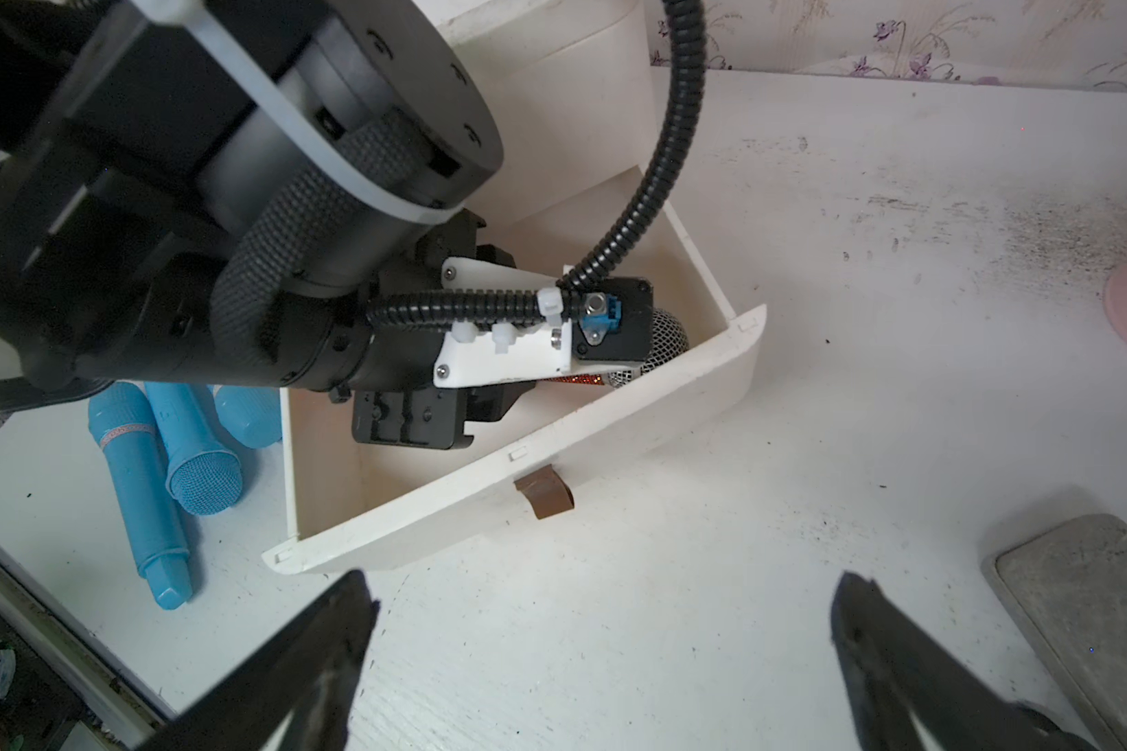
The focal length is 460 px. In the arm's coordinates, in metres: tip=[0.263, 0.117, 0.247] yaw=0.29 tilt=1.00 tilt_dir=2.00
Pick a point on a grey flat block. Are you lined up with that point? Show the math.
Grey flat block: at (1108, 625)
Going straight down, the gripper lands at: (673, 617)
Error right in the picture ≈ 0.217 m
Error up in the picture ≈ -0.003 m
Picture right, in the arm's axes = (cos(yaw), sin(yaw)) = (cos(0.29), sin(0.29)) = (0.958, 0.286)
Picture up, in the arm's axes = (-sin(yaw), cos(yaw)) = (-0.286, 0.958)
Move = error right × picture right + error up × picture up = 0.217 × (0.958, 0.286) + (-0.003) × (-0.286, 0.958) = (0.209, 0.059) m
Target = tip + move = (0.263, 0.117) + (0.209, 0.059) = (0.472, 0.176) m
Distance to move = √(0.209² + 0.059²) = 0.217 m
Lined up (within 0.02 m)? 0.217 ≥ 0.02, so no
